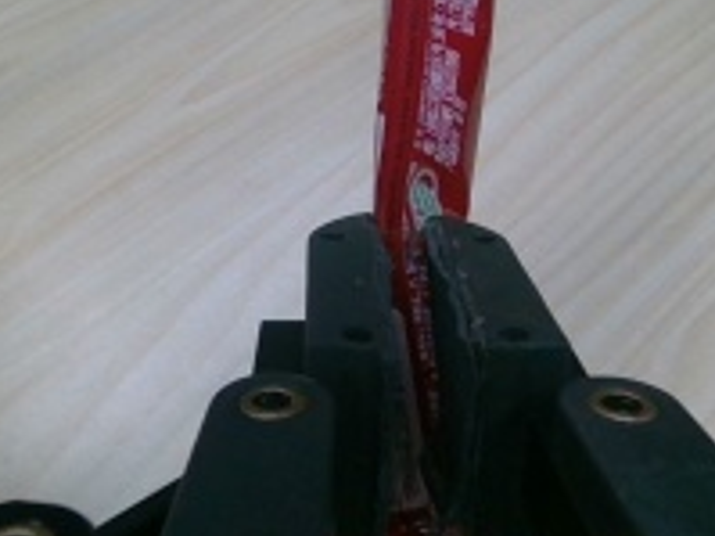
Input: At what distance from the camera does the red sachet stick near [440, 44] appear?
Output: 10.8 centimeters
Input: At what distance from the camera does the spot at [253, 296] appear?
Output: 22.6 centimeters
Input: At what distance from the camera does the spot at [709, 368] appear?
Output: 21.7 centimeters
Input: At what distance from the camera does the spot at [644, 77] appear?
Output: 26.8 centimeters
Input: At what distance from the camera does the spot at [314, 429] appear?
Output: 7.0 centimeters
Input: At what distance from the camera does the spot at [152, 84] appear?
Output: 26.6 centimeters
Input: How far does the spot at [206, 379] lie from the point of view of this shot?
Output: 21.4 centimeters
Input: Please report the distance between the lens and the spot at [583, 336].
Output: 22.1 centimeters
